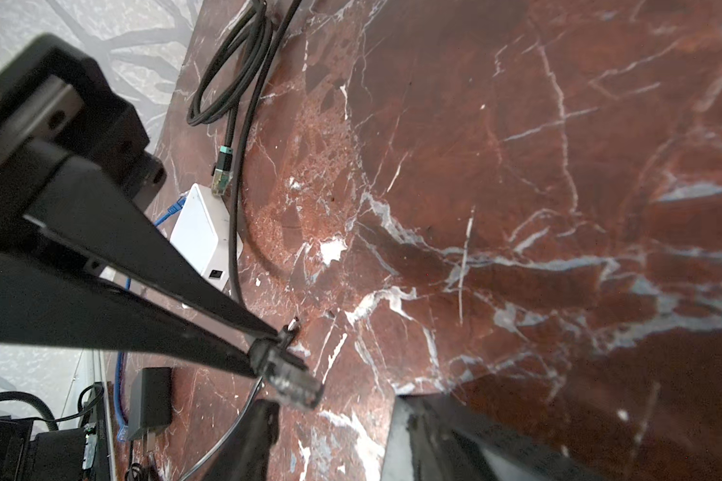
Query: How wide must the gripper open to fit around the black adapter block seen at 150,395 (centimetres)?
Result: about 4 centimetres
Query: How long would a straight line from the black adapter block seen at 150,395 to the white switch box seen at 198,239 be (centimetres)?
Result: about 14 centimetres
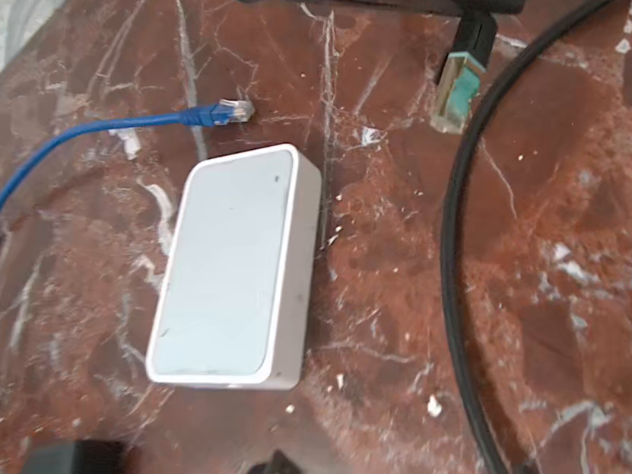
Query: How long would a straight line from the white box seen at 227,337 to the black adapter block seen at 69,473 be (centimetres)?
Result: about 9 centimetres
